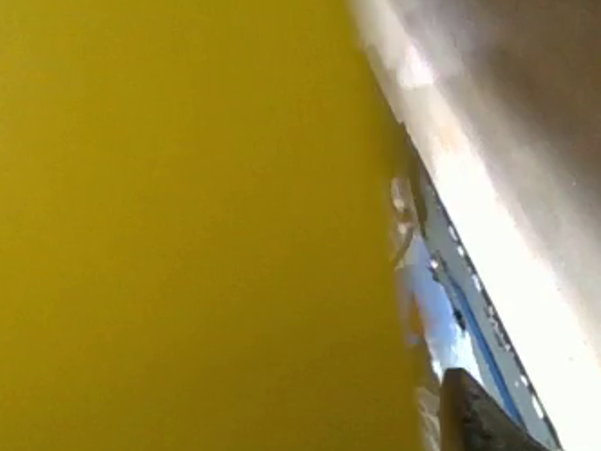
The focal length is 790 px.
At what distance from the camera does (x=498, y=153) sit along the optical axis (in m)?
0.29

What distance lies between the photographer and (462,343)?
1.868 feet

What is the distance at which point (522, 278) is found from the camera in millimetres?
327

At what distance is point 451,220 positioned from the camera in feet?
1.59

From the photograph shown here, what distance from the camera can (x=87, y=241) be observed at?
47 mm

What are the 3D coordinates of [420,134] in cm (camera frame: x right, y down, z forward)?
(7.7, -5.7, 49.4)

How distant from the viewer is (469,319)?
522mm

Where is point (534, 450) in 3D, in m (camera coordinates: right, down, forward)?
(0.030, 0.029, 0.097)

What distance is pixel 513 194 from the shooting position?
29.1 cm

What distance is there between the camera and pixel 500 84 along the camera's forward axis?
258 mm

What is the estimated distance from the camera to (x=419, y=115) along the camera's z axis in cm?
47.8

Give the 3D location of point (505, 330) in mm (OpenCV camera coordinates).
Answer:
(115, 58, 424)
